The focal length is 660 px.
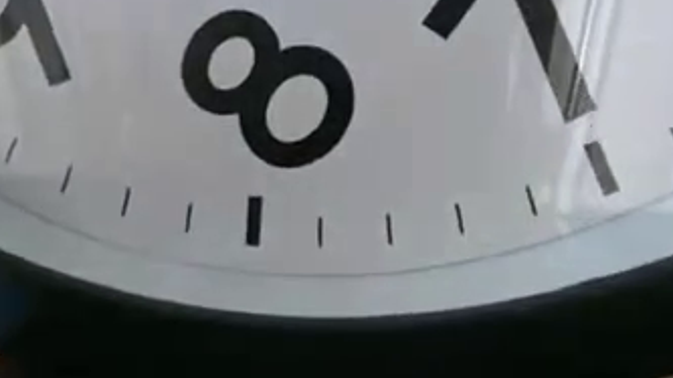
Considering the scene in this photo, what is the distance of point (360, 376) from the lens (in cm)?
7.3

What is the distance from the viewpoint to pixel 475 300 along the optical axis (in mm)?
74

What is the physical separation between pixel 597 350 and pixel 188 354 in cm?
4.4

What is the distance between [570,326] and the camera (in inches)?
2.89

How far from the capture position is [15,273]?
0.070 meters

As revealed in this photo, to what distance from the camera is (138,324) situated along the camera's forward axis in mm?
71

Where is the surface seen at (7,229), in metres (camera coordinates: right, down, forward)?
(-0.039, 0.005, 0.073)

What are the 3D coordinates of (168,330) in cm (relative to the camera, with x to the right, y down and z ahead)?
(-1.9, 1.6, 7.1)

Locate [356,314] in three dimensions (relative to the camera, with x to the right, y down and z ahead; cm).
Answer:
(0.2, 1.4, 7.3)

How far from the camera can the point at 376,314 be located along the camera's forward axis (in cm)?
7.3

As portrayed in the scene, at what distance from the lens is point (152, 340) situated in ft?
0.234

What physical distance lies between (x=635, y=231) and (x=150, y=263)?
5.5 centimetres

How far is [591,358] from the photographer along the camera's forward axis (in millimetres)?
74

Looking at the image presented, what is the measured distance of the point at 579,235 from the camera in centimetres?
7.9
